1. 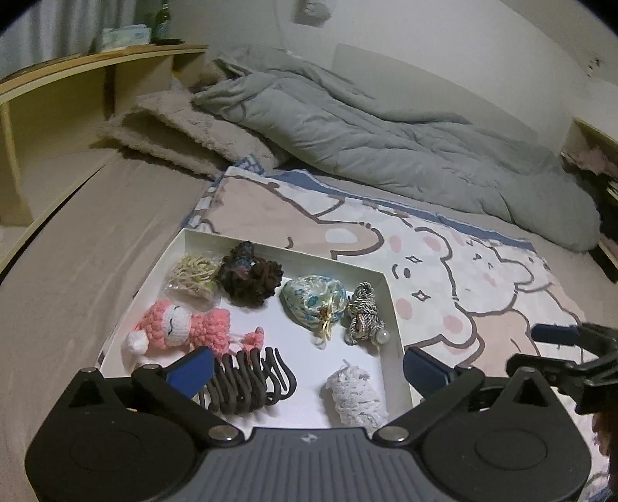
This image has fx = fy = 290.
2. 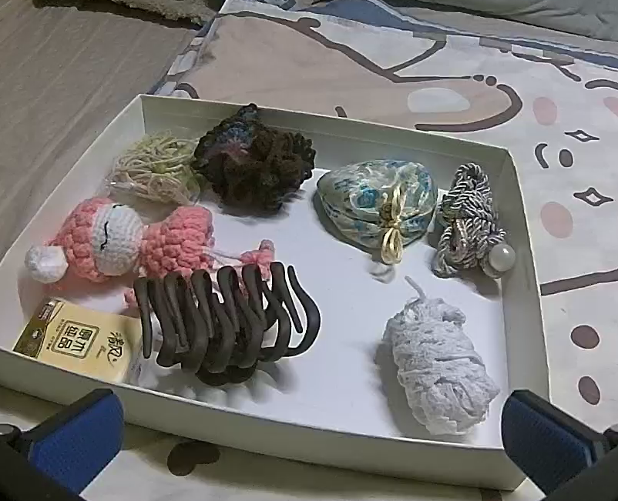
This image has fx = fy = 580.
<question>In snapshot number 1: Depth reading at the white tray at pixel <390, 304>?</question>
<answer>394 millimetres</answer>
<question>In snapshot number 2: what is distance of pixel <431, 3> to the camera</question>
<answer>791 millimetres</answer>
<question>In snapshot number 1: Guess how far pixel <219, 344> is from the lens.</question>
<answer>287 millimetres</answer>
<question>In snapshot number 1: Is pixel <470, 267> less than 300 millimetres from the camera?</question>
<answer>Nope</answer>
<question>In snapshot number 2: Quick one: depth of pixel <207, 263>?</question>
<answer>371 millimetres</answer>
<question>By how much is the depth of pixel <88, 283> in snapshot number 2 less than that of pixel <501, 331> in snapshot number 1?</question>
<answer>91 millimetres</answer>
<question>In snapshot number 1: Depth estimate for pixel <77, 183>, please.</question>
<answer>472 millimetres</answer>
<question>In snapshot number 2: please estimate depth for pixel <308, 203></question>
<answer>445 millimetres</answer>
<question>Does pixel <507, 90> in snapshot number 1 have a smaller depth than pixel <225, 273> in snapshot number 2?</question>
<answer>Nope</answer>
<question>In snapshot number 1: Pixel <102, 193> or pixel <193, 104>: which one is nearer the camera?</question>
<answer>Pixel <102, 193></answer>
